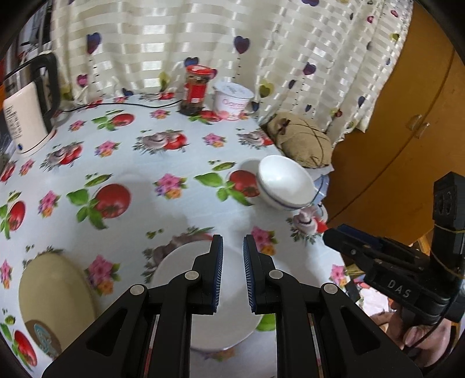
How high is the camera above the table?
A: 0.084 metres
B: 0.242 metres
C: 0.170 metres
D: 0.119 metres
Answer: B: 0.242 metres
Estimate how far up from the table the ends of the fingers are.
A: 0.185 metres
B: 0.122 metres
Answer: B: 0.122 metres
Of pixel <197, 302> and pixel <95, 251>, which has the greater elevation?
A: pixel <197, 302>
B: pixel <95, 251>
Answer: A: pixel <197, 302>
